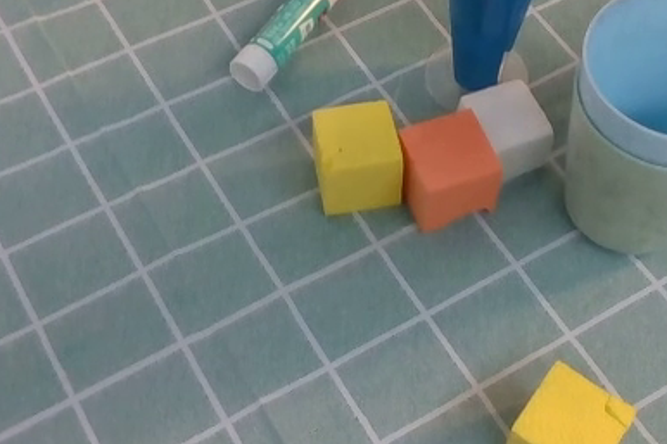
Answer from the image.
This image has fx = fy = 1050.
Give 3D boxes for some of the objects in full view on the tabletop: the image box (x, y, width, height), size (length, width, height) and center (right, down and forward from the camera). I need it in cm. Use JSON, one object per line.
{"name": "orange cube", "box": [399, 109, 104, 123], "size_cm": [3.9, 3.7, 3.8], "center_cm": [4.9, -1.9, 46.4]}
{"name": "yellow cube", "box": [313, 100, 90, 116], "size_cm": [3.6, 3.6, 3.8], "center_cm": [0.9, -2.5, 46.8]}
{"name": "white cube", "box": [458, 81, 95, 100], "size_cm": [3.6, 3.1, 3.1], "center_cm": [7.9, -4.0, 48.1]}

